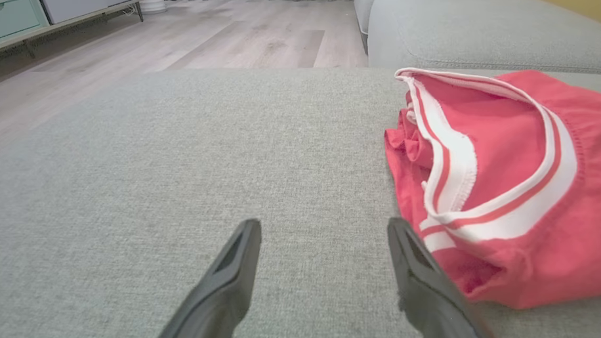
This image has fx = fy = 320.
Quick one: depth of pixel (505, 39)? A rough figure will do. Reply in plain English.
The image puts pixel (505, 39) at a depth of 59 cm.
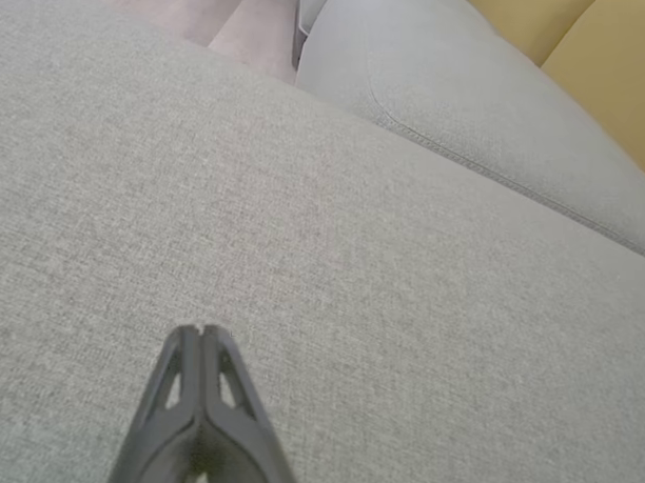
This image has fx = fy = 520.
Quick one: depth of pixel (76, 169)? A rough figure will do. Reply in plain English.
The image puts pixel (76, 169) at a depth of 19 cm.
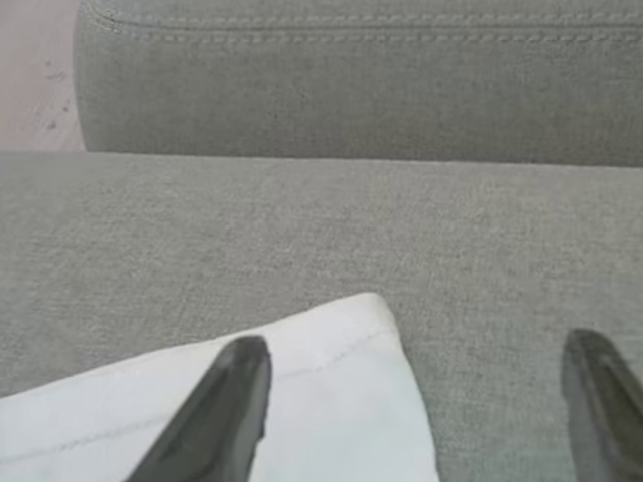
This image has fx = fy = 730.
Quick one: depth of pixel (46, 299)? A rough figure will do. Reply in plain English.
The image puts pixel (46, 299) at a depth of 20 cm.
